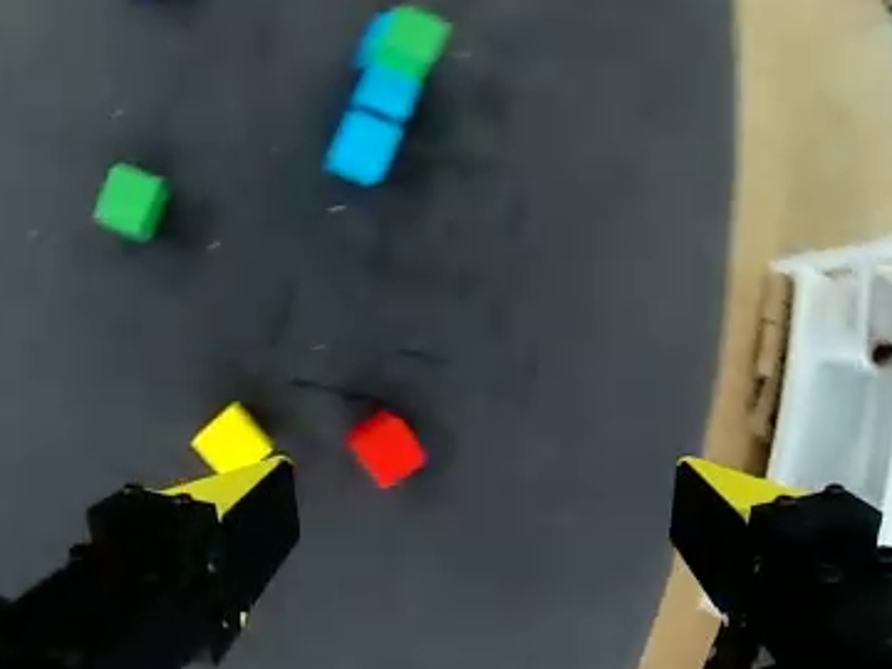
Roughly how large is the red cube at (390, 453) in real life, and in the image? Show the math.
Actual span ≈ 3.8 cm
Endpoints: (367, 418), (406, 476)
Span in pixels = sqrt((406 - 367)^2 + (476 - 418)^2) = 70 px
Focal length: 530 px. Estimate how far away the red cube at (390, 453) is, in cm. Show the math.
Depth = focal length * actual span / span in pixels = 530 * 3.8 / 70 = 28.8 cm
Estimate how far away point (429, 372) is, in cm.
31.4
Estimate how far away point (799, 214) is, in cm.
175.1
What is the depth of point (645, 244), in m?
0.401
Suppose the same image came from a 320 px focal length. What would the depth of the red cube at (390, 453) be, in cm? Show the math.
Depth = focal length * actual span / span in pixels = 320 * 3.8 / 70 = 17.4 cm
